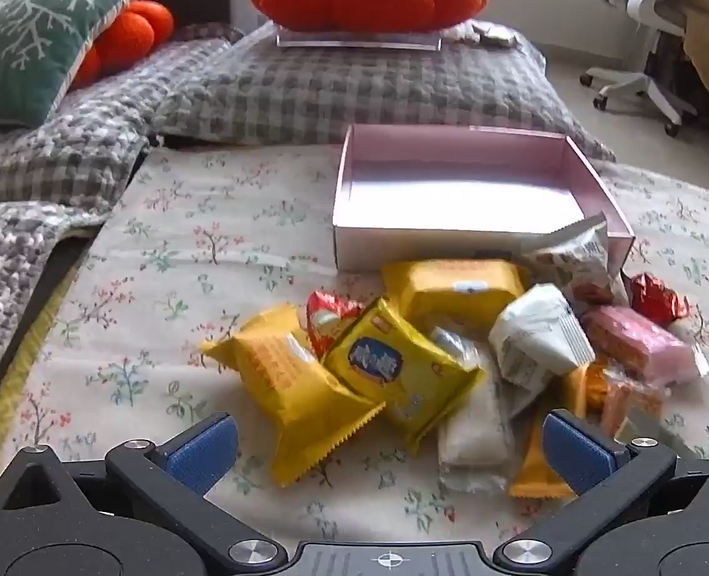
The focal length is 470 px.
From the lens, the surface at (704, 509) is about 56mm away.
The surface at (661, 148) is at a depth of 1358mm.
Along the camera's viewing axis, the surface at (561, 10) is 1878mm out.
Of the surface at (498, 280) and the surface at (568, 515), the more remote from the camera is the surface at (498, 280).
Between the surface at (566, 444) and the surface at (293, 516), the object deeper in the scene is the surface at (293, 516).
